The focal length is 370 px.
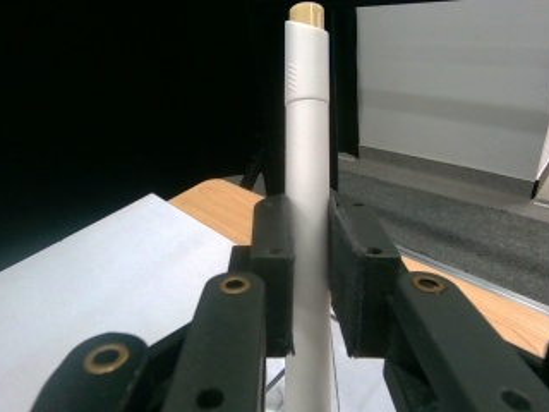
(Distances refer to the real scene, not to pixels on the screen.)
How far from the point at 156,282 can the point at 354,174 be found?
1.476m

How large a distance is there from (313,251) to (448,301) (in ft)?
0.124

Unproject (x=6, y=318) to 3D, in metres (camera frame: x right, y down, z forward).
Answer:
(-0.246, 0.103, 0.340)

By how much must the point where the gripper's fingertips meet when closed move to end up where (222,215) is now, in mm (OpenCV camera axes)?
(-75, 6, 357)

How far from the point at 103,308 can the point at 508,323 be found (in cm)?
33.4

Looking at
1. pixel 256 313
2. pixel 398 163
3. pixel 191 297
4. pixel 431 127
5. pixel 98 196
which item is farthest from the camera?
pixel 398 163

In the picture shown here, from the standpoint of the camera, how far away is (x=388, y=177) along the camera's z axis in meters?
1.659

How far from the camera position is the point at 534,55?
1158 mm

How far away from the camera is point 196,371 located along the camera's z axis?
51 millimetres

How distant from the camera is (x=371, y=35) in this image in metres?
1.496

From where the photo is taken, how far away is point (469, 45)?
1.265m

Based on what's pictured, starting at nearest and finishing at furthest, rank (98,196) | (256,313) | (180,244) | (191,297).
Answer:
(256,313) → (191,297) → (180,244) → (98,196)

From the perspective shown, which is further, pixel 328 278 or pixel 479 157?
pixel 479 157

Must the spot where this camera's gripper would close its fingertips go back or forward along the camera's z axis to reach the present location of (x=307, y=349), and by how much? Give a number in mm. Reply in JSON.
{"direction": "back", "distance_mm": 20}

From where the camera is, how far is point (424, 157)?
160.1cm

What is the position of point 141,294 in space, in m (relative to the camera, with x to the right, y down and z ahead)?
(-0.121, 0.081, 0.340)

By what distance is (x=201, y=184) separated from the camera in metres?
0.543

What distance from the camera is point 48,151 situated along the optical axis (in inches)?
28.22

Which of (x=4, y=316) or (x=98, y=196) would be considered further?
(x=98, y=196)

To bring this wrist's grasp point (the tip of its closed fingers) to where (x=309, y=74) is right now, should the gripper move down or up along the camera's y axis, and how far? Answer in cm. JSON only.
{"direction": "up", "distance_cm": 4.0}

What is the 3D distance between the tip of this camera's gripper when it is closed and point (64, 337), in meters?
0.291

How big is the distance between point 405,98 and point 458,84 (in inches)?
8.72

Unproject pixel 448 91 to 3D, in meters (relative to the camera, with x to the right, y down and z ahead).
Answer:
(0.653, -0.428, 1.390)

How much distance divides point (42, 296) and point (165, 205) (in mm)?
167

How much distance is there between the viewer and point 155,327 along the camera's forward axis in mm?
305

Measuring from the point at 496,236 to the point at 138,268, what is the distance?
4.064 feet

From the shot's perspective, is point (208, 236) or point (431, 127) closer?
point (208, 236)
